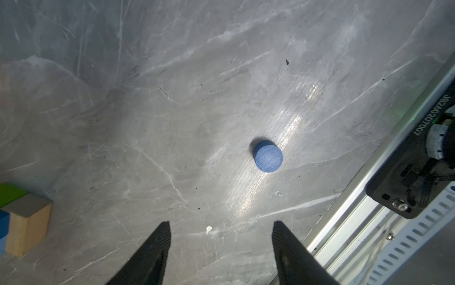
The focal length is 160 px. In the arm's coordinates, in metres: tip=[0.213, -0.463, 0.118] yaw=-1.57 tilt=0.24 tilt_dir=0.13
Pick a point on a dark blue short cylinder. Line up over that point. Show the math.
Dark blue short cylinder: pixel (267, 154)
Spot straight below the gripper: (222, 165)
Gap right in the image ≈ 0.048 m
Gap up in the image ≈ 0.017 m
Image right, in the arm's axes = (cos(yaw), sin(yaw)) = (cos(-1.57), sin(-1.57)) = (0.001, -1.000)
Image up, in the arm's axes = (-sin(yaw), cos(yaw)) = (1.000, 0.001)
Move = gap right × image right + gap up × image up = 0.048 × (0.001, -1.000) + 0.017 × (1.000, 0.001) = (0.017, -0.048) m
Goal = tip + move = (0.213, -0.463) + (0.017, -0.048) = (0.230, -0.511) m
Distance to move = √(0.017² + (-0.048)²) = 0.051 m
Lined up already (within 0.02 m)? 0.051 ≥ 0.02, so no
